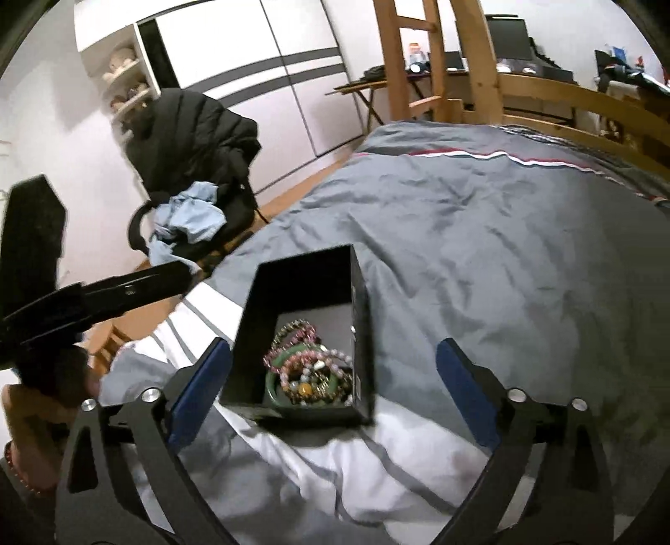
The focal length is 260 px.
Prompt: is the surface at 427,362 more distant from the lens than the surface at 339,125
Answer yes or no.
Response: no

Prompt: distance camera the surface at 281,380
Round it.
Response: 24 cm

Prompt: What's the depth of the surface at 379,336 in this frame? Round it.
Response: 25 cm

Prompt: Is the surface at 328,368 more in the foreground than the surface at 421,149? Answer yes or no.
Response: yes

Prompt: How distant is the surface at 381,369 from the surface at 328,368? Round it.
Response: 6 cm

